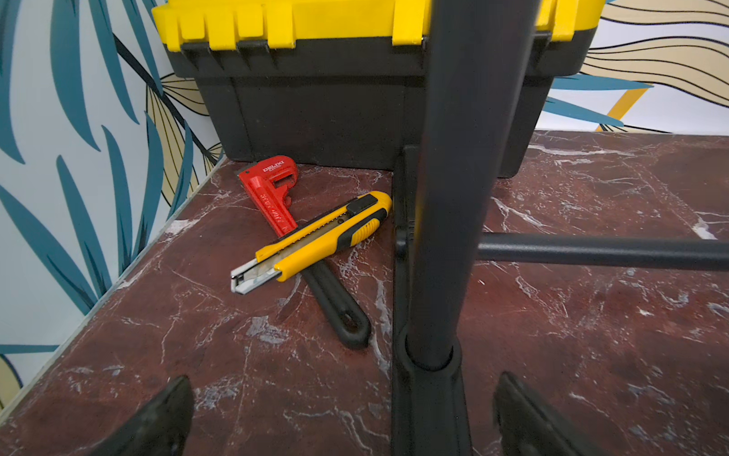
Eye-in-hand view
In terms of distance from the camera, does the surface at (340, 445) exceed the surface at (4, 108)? no
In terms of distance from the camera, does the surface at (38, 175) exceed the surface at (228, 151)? no
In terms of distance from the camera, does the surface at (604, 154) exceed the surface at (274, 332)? yes
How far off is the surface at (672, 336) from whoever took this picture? 20.8 centimetres
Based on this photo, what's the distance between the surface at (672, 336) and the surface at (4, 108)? 47.9 centimetres
